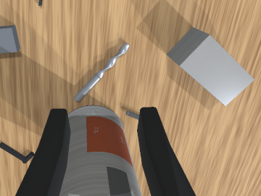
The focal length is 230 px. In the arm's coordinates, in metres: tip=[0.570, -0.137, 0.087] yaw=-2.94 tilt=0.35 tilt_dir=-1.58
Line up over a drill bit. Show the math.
Drill bit: at (100, 73)
Going straight down, the gripper lands at: (92, 48)
Gap right in the picture: about 0.006 m
Gap up in the picture: about -0.024 m
Picture right, in the arm's axes = (cos(yaw), sin(yaw)) = (cos(-2.94), sin(-2.94)) = (-0.980, -0.200)
Picture up, in the arm's axes = (-sin(yaw), cos(yaw)) = (0.200, -0.980)
Move = gap right * picture right + gap up * picture up = 0.006 * (-0.980, -0.200) + (-0.024) * (0.200, -0.980) = (-0.011, 0.022) m
New position = tip + move = (0.570, -0.137) + (-0.011, 0.022) = (0.559, -0.115) m
Length of the move = sqrt((-0.011)^2 + 0.022^2) = 0.025 m
Already lined up (within 0.02 m)? 0.025 >= 0.02, so no
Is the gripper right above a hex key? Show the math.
Hex key: at (16, 153)
Going straight down, the gripper lands at: (92, 48)
Gap right in the picture: about -0.083 m
Gap up in the picture: about -0.110 m
Picture right, in the arm's axes = (cos(yaw), sin(yaw)) = (cos(-2.94), sin(-2.94)) = (-0.980, -0.200)
Picture up, in the arm's axes = (-sin(yaw), cos(yaw)) = (0.200, -0.980)
Move = gap right * picture right + gap up * picture up = -0.083 * (-0.980, -0.200) + (-0.110) * (0.200, -0.980) = (0.059, 0.124) m
New position = tip + move = (0.570, -0.137) + (0.059, 0.124) = (0.629, -0.013) m
Length of the move = sqrt(0.059^2 + 0.124^2) = 0.137 m
Lined up (within 0.02 m)? 0.137 >= 0.02, so no
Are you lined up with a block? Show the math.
Block: at (3, 39)
Going straight down, the gripper lands at: (92, 48)
Gap right in the picture: about -0.073 m
Gap up in the picture: about 0.013 m
Picture right, in the arm's axes = (cos(yaw), sin(yaw)) = (cos(-2.94), sin(-2.94)) = (-0.980, -0.200)
Picture up, in the arm's axes = (-sin(yaw), cos(yaw)) = (0.200, -0.980)
Move = gap right * picture right + gap up * picture up = -0.073 * (-0.980, -0.200) + 0.013 * (0.200, -0.980) = (0.074, 0.002) m
New position = tip + move = (0.570, -0.137) + (0.074, 0.002) = (0.644, -0.135) m
Length of the move = sqrt(0.074^2 + 0.002^2) = 0.074 m
Lined up (within 0.02 m)? 0.074 >= 0.02, so no
